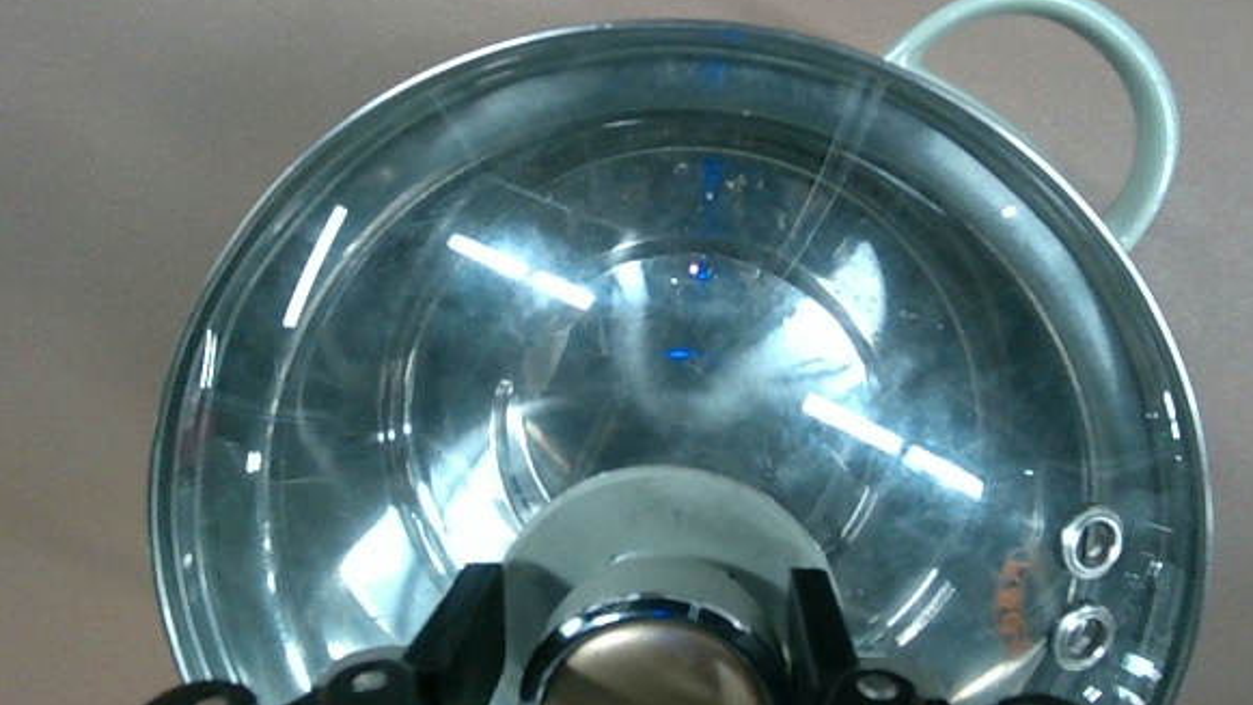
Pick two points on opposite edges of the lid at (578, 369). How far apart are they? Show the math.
True size ≈ 21.7 cm
Edge pixels: (180, 349), (1190, 401)
Size in pixels = √((1190 - 180)² + (401 - 349)²) = 1011 px
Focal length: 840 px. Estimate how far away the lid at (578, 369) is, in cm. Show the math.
Depth = focal length · true size / size in pixels = 840 · 21.7 / 1011 = 18.0 cm
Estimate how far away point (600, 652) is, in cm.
13.1
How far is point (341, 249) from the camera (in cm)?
18.5
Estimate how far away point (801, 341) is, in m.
0.187
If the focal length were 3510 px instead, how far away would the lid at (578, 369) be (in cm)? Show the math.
Depth = focal length · true size / size in pixels = 3510 · 21.7 / 1011 = 75.3 cm
